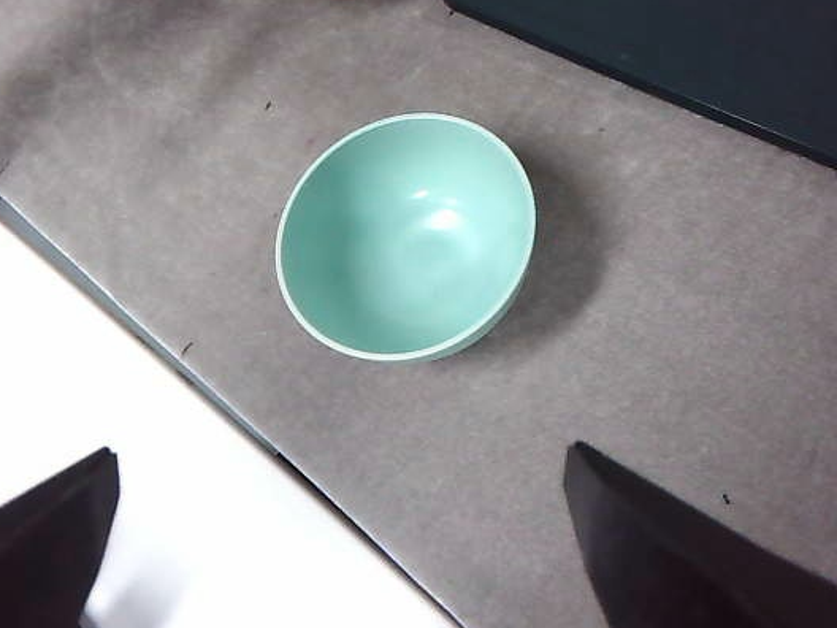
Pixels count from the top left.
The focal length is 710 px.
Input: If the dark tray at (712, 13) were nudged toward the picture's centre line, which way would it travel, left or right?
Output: left
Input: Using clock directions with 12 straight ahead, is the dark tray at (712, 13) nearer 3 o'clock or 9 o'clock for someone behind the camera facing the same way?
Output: 3 o'clock
